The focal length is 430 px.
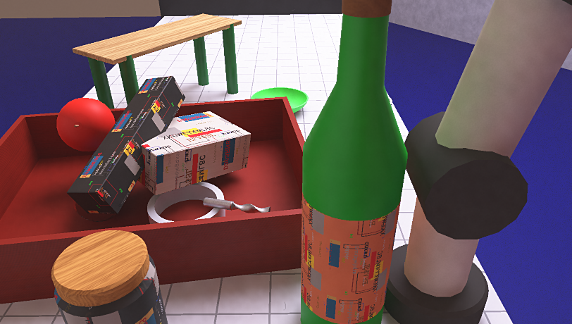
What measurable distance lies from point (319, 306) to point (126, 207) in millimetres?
316

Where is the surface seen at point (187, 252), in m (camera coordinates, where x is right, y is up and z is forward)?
(-0.100, -0.091, 0.436)

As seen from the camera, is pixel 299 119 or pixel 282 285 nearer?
pixel 282 285

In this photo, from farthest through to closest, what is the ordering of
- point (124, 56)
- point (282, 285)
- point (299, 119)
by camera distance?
point (299, 119)
point (124, 56)
point (282, 285)

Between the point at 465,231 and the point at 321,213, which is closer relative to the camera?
the point at 321,213

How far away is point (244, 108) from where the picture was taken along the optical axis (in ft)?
2.236

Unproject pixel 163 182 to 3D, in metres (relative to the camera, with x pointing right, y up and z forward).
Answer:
(-0.147, -0.025, 0.517)

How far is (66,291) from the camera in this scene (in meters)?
0.280

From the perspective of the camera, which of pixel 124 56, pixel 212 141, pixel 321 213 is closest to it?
pixel 321 213

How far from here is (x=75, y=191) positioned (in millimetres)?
462

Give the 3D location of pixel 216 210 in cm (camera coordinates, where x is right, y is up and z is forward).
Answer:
(-8.3, -5.8, 51.8)

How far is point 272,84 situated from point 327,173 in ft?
2.221

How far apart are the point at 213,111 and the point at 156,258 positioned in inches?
11.80

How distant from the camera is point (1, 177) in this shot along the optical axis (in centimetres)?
55.6

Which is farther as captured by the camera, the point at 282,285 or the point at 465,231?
the point at 282,285

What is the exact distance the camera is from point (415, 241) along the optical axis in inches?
15.22

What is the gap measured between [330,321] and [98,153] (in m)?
0.321

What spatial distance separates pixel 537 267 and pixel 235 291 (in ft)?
4.695

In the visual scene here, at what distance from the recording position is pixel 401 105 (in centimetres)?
269.7

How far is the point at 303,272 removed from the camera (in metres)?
0.367

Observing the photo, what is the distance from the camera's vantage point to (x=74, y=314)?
28.7 centimetres

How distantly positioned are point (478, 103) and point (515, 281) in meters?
1.387

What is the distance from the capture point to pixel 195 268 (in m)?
0.449
